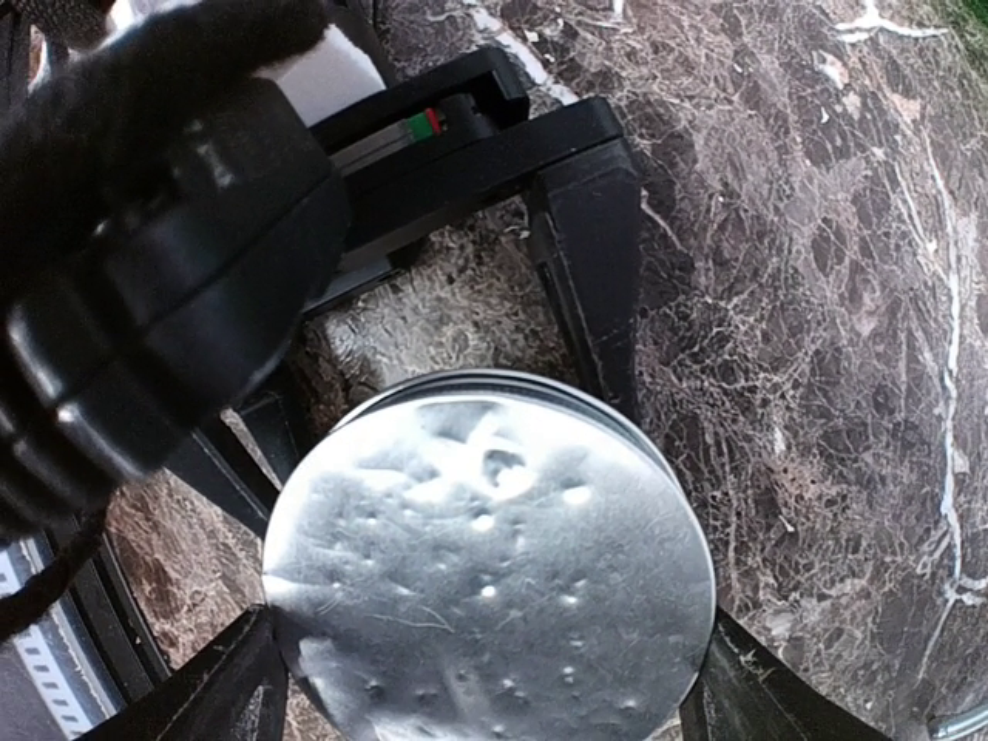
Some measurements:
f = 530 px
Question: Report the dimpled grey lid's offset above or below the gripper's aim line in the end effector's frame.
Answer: Just 0.022 metres up.

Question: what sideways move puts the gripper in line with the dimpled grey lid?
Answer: For the dimpled grey lid: 0.001 metres to the right.

